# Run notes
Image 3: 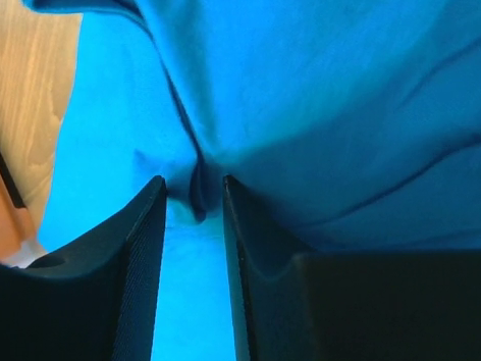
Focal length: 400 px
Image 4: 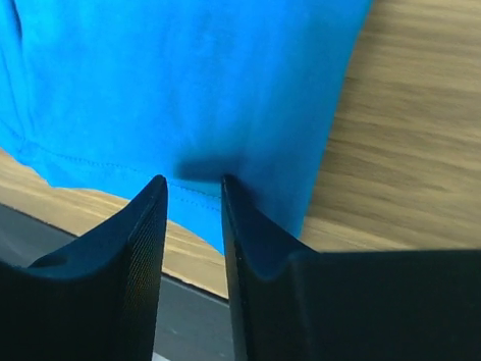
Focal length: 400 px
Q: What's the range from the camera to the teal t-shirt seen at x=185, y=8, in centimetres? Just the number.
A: 11.1
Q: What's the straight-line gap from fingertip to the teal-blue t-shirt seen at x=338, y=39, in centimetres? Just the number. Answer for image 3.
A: 7.7
